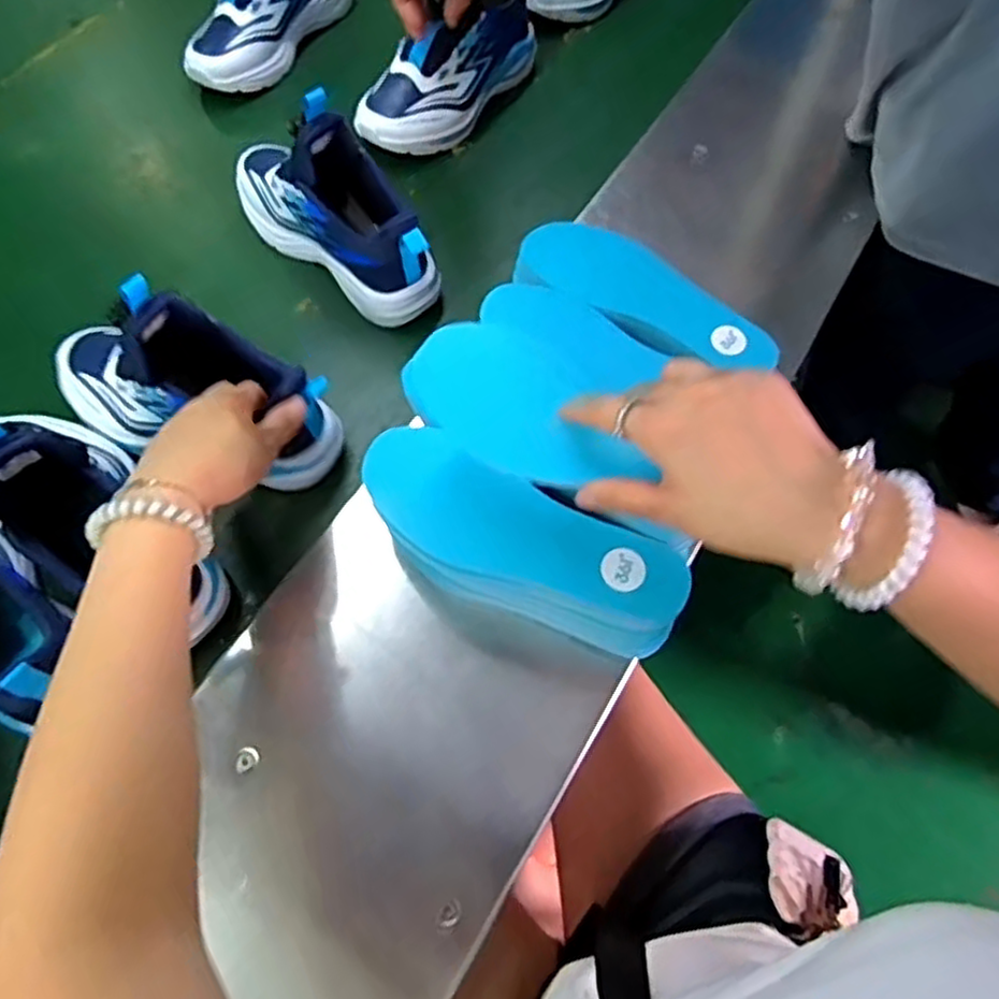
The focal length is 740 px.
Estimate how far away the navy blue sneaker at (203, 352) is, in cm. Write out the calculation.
Opposite edges: (79, 330), (327, 475)
Real size across the line of sight ≈ 20.6 cm
Apparent size = sqrt((327 - 79)^2 + (475 - 330)^2) = 287 px
Distance = focal length * real size / apparent size = 740 * 20.6 / 287 = 53.1 cm
